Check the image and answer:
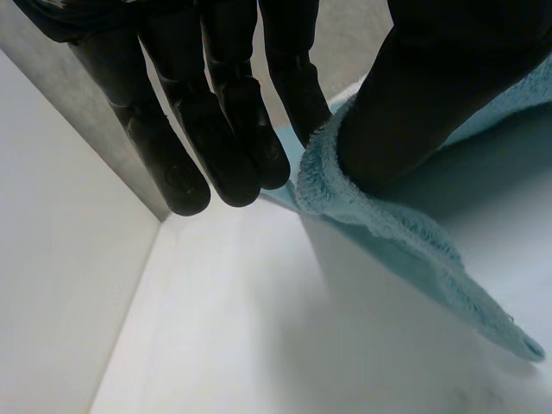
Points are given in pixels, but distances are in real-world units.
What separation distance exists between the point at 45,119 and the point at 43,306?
1.105ft

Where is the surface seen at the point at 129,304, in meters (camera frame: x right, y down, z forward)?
(-0.190, 0.123, 0.436)

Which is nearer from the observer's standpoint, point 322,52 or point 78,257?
point 78,257

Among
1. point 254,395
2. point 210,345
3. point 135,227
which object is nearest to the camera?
point 254,395

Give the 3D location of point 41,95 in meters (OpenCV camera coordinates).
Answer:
(-0.392, -0.191, 0.560)

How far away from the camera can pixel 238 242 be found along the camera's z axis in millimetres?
373

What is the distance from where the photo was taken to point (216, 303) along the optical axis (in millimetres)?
309

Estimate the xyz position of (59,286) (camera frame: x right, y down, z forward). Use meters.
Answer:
(-0.235, 0.084, 0.364)

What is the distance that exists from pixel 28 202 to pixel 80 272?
4.02 inches

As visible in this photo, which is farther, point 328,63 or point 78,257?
point 328,63

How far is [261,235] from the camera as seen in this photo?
0.354 meters

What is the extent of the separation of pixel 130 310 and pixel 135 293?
36 mm

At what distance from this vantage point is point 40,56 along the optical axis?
55.6 cm

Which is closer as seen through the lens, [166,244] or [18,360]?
[18,360]

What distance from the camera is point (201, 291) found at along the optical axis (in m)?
0.344

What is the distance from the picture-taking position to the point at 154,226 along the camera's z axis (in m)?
0.635

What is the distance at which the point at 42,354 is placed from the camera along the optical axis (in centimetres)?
30.5

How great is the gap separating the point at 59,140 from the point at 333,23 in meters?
0.502

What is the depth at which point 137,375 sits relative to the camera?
305 millimetres

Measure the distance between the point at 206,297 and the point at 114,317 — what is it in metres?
0.153

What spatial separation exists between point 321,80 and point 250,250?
42.1cm

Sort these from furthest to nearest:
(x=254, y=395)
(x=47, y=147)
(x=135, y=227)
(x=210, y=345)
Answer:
(x=135, y=227) > (x=47, y=147) > (x=210, y=345) > (x=254, y=395)

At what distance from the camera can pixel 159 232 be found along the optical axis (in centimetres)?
62.8
